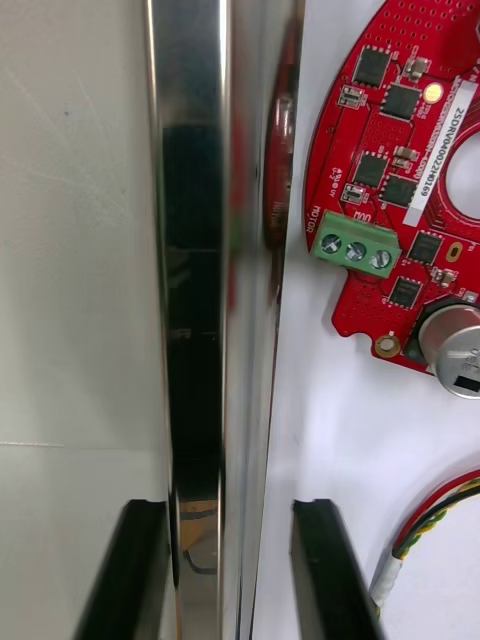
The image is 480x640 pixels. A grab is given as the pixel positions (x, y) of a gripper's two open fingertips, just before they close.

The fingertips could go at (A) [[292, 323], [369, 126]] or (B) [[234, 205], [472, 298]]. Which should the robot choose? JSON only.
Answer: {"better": "A", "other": "blocked"}

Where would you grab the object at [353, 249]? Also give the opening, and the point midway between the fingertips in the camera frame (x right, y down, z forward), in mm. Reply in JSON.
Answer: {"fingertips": [[330, 307], [373, 165]], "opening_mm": 31, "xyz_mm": [26, -17, 84]}

